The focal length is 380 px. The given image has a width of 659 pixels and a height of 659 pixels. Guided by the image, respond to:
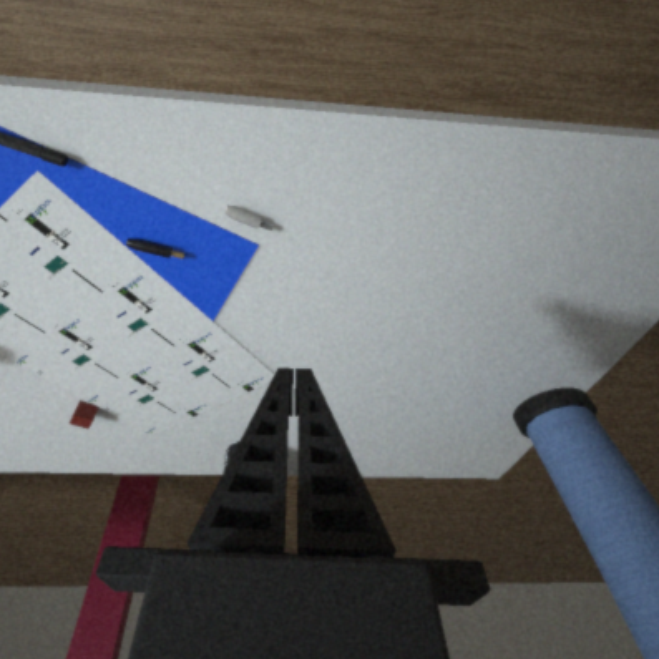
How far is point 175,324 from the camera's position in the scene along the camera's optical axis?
35.5 centimetres

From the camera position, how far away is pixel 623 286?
1.283 feet

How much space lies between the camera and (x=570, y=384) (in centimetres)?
50.2

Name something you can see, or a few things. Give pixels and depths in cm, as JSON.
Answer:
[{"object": "plug", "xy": [248, 218], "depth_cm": 27.7}, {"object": "block", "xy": [83, 414], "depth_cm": 42.0}]

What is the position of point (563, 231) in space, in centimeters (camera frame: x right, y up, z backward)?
(19.1, 8.4, -33.6)

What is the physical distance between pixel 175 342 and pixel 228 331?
0.058 metres

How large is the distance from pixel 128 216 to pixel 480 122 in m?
0.268

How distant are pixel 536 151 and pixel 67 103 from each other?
324 millimetres

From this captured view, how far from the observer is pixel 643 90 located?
0.998 meters

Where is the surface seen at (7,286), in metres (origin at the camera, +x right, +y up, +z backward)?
(-0.290, 0.039, -0.299)

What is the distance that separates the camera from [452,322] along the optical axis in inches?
15.78

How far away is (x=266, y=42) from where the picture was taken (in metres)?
0.792

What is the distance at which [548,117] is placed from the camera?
1009 mm

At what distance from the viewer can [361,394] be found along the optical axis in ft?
1.555
